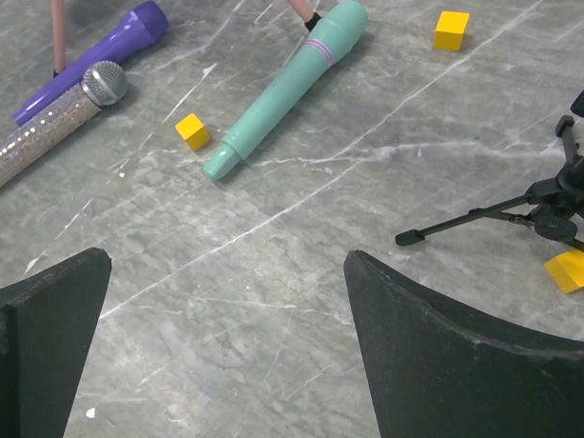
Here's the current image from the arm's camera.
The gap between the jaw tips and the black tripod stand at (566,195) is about 24 centimetres.
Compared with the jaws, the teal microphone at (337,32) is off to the right.
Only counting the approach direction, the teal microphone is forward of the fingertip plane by 32 centimetres.
